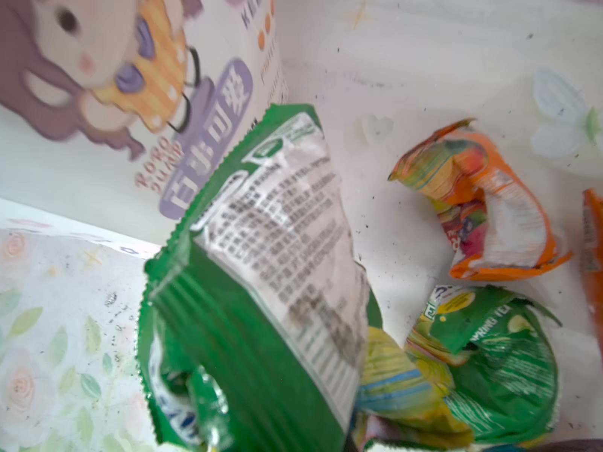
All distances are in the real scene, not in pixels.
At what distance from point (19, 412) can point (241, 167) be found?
18.17 inches

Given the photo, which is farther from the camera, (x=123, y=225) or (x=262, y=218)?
(x=123, y=225)

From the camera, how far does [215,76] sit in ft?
0.431

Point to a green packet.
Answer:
(266,274)

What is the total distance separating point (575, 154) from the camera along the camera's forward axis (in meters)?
0.246

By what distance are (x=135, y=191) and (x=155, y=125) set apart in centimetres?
2.9

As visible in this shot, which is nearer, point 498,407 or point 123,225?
point 123,225

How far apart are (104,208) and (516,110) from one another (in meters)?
0.345

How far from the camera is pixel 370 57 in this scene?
0.980 ft

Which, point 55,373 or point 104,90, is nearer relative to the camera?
point 104,90

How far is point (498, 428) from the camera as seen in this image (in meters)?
0.148

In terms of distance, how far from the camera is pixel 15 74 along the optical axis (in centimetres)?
6.9

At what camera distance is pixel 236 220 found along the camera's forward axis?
60 mm

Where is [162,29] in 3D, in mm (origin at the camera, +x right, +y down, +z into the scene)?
(-55, -72, 101)

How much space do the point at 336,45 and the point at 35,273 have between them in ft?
1.556

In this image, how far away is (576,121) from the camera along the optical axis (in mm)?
252

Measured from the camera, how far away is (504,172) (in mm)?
183

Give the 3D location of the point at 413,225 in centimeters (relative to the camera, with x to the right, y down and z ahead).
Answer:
(11.0, 0.0, 25.5)
